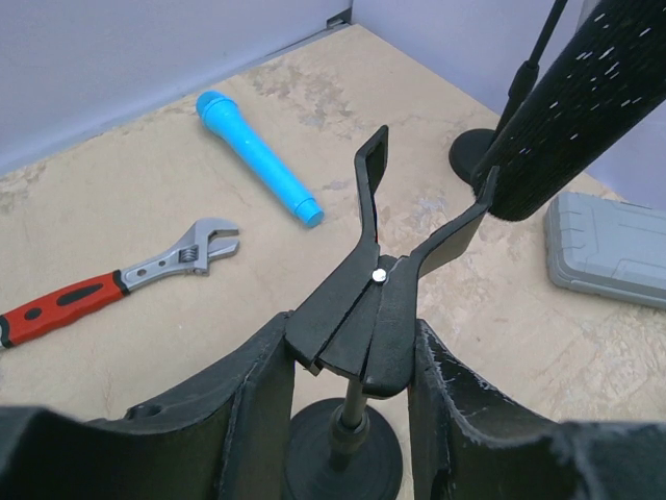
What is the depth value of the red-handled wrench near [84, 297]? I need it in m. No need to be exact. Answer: 0.45 metres.
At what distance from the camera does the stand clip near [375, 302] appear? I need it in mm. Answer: 133 millimetres.
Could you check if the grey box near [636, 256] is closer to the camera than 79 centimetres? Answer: Yep.
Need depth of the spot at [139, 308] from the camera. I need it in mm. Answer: 459 millimetres.
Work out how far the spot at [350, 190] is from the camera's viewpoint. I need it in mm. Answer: 558 millimetres.
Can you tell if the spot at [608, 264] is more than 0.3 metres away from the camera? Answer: Yep.
